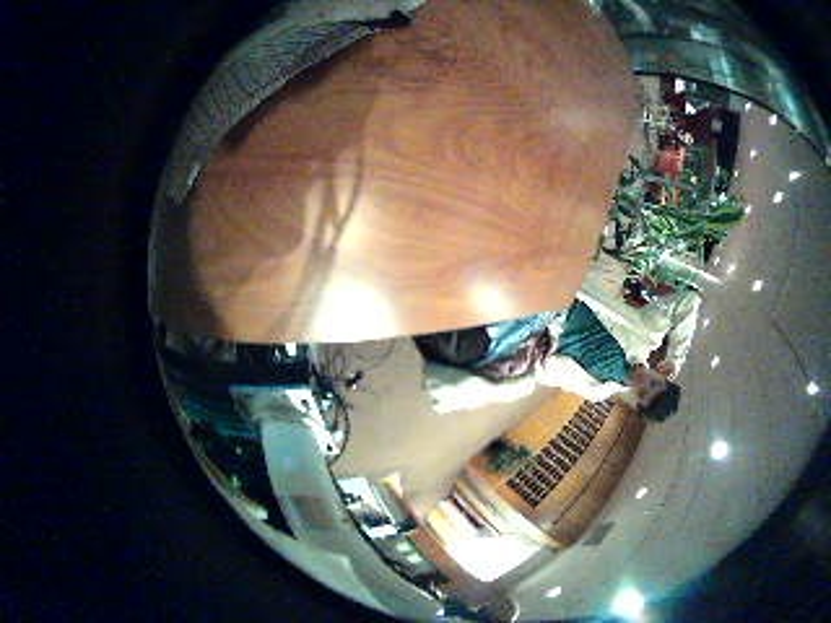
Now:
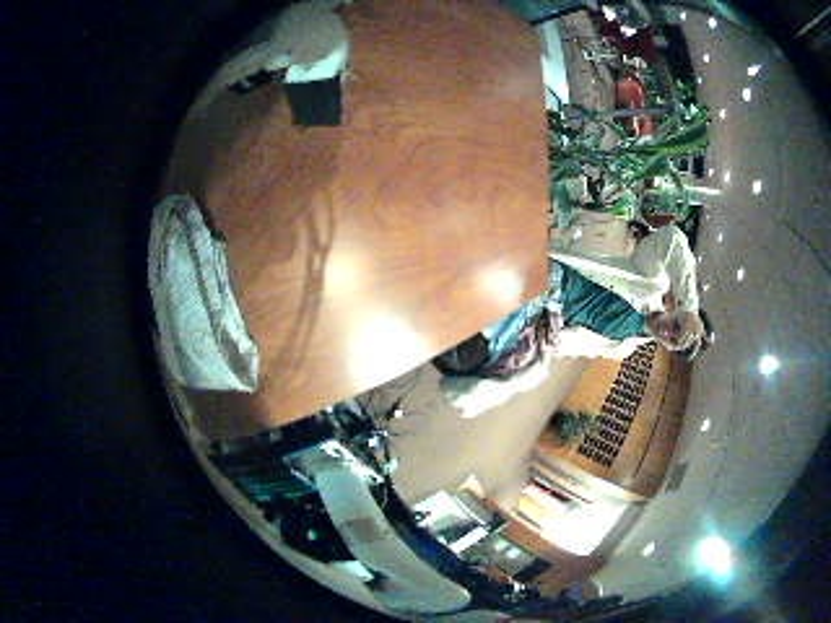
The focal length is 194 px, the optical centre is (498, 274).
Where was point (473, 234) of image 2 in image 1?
[558, 224]
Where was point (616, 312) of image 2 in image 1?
[607, 354]
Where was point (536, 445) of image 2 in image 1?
[467, 464]
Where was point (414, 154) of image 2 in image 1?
[554, 132]
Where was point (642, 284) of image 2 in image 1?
[638, 335]
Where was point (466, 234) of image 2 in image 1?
[554, 221]
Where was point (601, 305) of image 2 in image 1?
[596, 343]
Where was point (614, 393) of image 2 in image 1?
[559, 438]
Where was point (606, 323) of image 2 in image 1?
[594, 361]
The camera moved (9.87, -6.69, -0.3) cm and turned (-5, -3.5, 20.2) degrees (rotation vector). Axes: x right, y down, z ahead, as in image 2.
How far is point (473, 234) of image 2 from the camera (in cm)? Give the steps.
Same point in image 1: (558, 224)
Lens distortion: small
Without the rotation = (558, 224) rotated by (5, 3.5, -20.2) degrees = (548, 184)
Shift in x = 548 − 473 = 75 px
Pixels from centre = 548 − 498 = 50 px
Depth = (focal length × move right − pixels from centre × move ahead) ÷ shift = (194 × 9.87 − 50 × (-0.3)) ÷ 75 = (1914.78 − (-15)) ÷ 75 = 1929.78 ÷ 75 = 25.7 cm
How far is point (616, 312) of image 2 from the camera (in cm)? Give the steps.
Same point in image 1: (607, 354)
Lens distortion: too large to triangulate
Depth ≈ 72.9 cm
